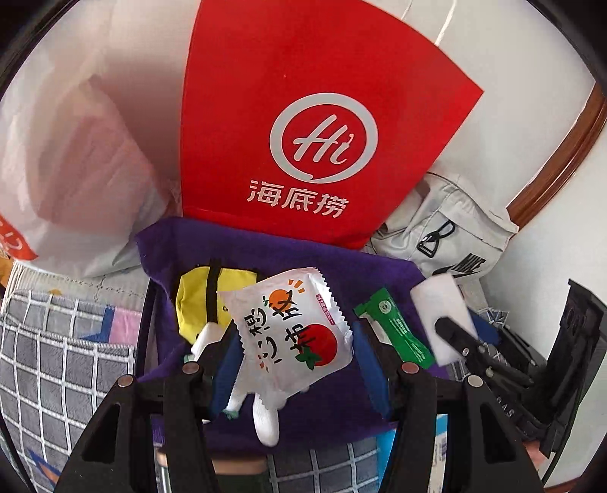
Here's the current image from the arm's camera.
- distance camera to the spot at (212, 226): 0.227 meters
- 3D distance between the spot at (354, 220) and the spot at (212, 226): 0.152 meters
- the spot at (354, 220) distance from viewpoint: 0.248 meters
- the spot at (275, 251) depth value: 0.251 meters
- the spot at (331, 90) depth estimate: 0.126 meters
